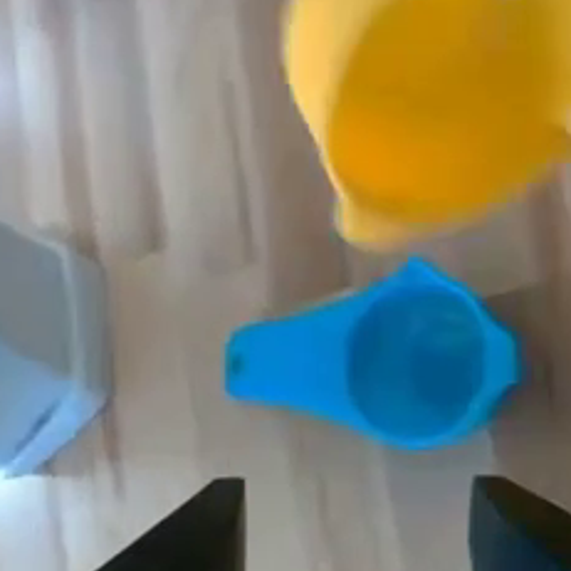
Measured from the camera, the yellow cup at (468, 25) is 162 mm away.
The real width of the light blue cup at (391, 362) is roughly 61 mm.
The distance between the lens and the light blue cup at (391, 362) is 305 mm.
